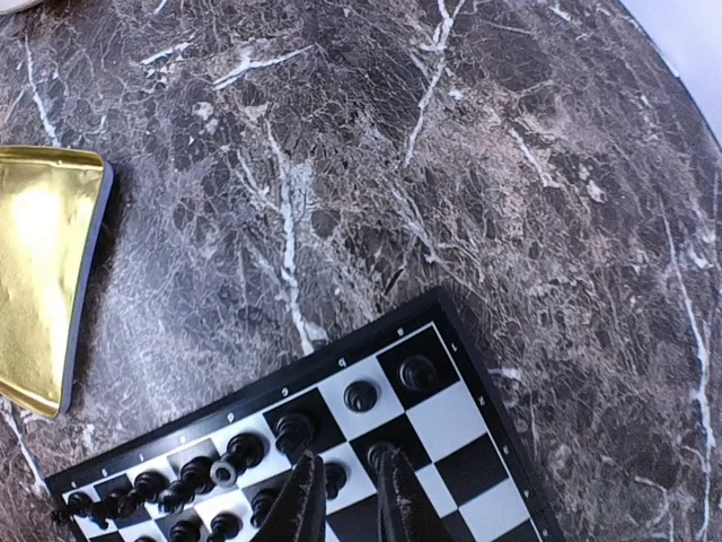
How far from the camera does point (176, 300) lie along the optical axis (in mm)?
205

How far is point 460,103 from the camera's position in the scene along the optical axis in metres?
0.220

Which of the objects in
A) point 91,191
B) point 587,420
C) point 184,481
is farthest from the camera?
point 91,191

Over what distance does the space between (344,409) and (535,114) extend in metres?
0.212

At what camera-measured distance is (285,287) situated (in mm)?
205

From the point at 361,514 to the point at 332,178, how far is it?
0.595ft

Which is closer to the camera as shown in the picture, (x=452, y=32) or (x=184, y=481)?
(x=184, y=481)

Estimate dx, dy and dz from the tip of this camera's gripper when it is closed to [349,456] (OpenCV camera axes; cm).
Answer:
(-0.1, 3.9, 8.2)

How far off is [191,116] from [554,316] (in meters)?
0.254

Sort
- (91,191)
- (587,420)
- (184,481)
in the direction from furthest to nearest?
(91,191), (587,420), (184,481)

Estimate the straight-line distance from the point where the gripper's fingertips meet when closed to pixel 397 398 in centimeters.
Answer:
9.0

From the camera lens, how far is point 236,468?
144mm

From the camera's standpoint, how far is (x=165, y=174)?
0.709ft

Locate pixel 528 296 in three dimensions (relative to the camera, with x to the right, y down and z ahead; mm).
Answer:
(100, 14, 203)

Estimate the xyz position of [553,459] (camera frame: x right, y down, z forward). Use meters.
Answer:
(0.120, 0.110, 0.189)

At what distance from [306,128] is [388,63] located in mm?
71

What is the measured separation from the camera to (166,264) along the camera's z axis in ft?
0.682

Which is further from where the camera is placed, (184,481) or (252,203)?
(252,203)

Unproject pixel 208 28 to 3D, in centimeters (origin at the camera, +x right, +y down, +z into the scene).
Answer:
(-10.4, -17.8, 23.2)

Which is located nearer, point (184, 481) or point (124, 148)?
point (184, 481)

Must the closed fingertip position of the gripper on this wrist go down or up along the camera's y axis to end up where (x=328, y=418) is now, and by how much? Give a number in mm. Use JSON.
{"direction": "down", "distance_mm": 19}

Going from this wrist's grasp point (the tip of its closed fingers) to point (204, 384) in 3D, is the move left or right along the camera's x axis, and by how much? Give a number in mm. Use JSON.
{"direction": "left", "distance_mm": 81}

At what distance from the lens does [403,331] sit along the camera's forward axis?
0.606ft

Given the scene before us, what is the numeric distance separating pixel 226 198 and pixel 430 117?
0.427ft

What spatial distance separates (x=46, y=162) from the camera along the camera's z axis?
21.7 cm

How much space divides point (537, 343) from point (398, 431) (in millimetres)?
93

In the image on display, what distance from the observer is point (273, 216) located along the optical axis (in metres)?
0.211
